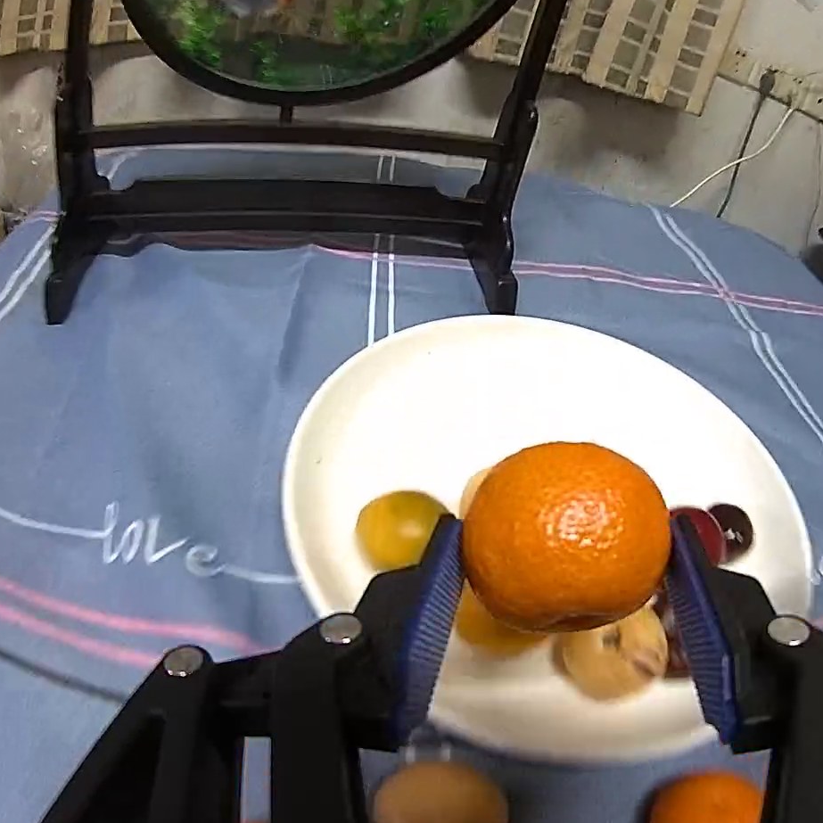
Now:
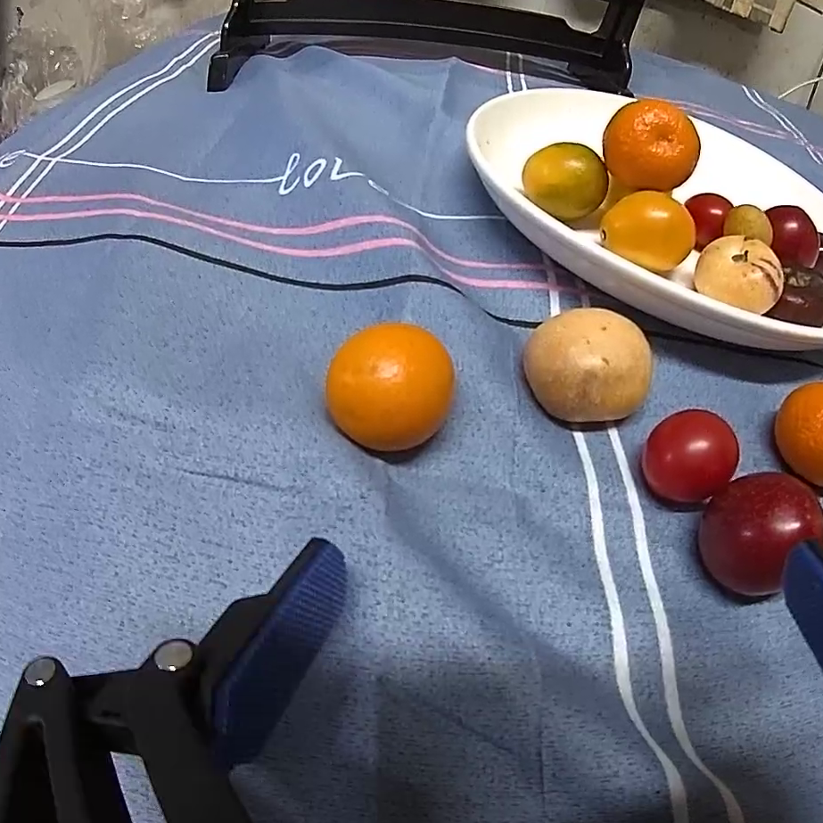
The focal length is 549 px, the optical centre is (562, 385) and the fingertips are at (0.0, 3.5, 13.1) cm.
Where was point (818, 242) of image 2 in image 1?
[727, 529]
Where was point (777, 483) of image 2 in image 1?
out of view
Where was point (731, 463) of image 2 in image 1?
out of view
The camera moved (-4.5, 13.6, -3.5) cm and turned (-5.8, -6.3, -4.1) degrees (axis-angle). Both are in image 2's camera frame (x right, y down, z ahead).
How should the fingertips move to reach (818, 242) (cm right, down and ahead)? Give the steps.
Same point in image 1: (727, 529)
Lens distortion: too large to triangulate
Estimated depth: about 27.0 cm
Right of the camera: about 14.1 cm
Down from the camera: about -7.8 cm
Offset = (right, down, depth) - fingertips = (14.1, -7.8, 27.0) - (0.0, 3.5, 13.1) = (14.1, -11.3, 13.9) cm
Would the fingertips close on that exact spot? no
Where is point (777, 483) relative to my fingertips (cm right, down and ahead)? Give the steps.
Same point in image 1: out of view, so can't triangulate
Estimated depth: about 14.9 cm
Right of the camera: about 6.3 cm
Down from the camera: about 2.9 cm
Offset = (right, down, depth) - fingertips = (6.3, 2.9, 14.9) - (0.0, 3.5, 13.1) = (6.3, -0.6, 1.8) cm
Would the fingertips close on that exact spot? no
